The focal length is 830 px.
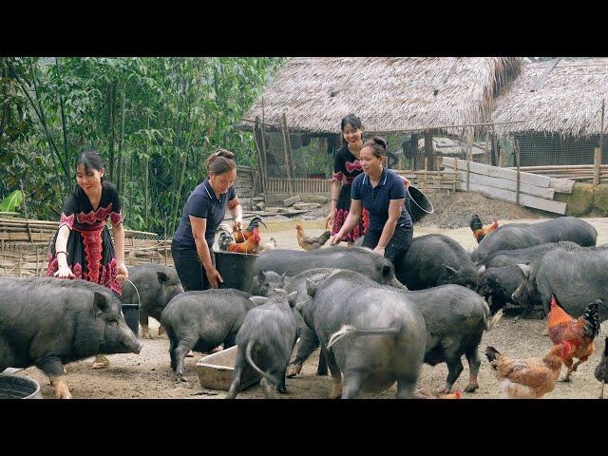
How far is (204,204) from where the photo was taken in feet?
20.5

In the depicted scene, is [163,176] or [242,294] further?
[163,176]

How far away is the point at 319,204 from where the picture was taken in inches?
821

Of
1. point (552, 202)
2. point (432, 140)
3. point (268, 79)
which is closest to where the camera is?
point (552, 202)

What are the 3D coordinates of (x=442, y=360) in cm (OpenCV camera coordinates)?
(92, 88, 551)

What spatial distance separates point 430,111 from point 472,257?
459 inches

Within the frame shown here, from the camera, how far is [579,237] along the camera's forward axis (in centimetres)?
977

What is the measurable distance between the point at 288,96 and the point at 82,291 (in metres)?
17.6

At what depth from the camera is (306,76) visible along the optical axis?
22922 millimetres

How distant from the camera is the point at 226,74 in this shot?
18.9 meters

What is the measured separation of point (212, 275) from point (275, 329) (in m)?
1.30

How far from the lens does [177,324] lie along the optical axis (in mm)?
5926

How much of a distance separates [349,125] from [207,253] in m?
1.80

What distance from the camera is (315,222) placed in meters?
19.0

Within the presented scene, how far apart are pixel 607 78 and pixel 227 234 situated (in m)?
14.5

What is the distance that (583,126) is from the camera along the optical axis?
19.2 meters

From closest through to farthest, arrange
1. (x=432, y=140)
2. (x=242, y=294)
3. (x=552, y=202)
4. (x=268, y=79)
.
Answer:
(x=242, y=294) < (x=552, y=202) < (x=432, y=140) < (x=268, y=79)

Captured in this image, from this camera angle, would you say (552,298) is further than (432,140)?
No

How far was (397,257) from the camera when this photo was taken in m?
7.32

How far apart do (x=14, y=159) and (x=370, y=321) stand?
10.1m

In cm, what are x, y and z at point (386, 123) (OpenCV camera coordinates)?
(205, -259, 2062)

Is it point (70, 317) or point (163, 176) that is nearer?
point (70, 317)

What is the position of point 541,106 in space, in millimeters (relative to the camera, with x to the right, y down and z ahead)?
(5781, -2954, 20172)
